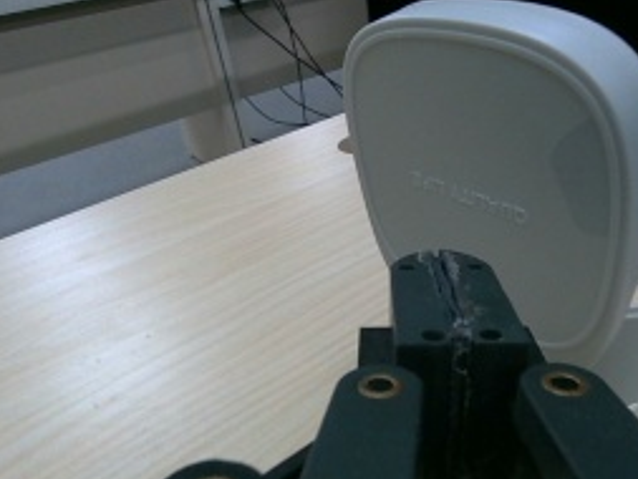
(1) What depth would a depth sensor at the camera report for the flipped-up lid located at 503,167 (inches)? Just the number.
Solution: 4.2
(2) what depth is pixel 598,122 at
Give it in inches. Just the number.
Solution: 3.2
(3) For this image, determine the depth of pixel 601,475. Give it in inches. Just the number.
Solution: 2.0
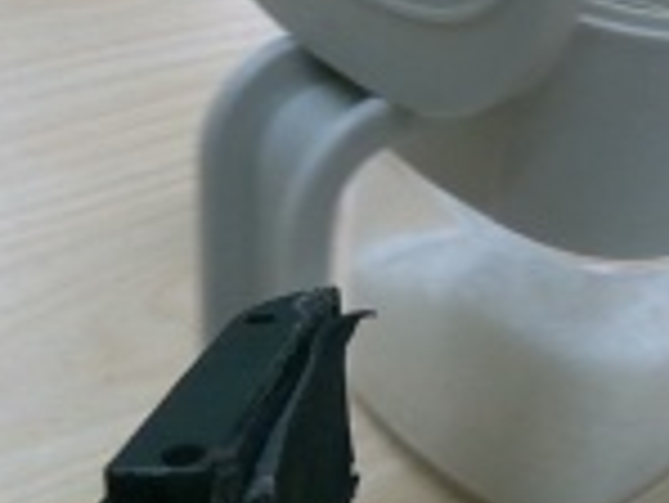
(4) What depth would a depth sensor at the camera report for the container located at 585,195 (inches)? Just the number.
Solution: 5.1
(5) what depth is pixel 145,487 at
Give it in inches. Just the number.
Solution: 2.8
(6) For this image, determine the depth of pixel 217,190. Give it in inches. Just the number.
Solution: 5.3
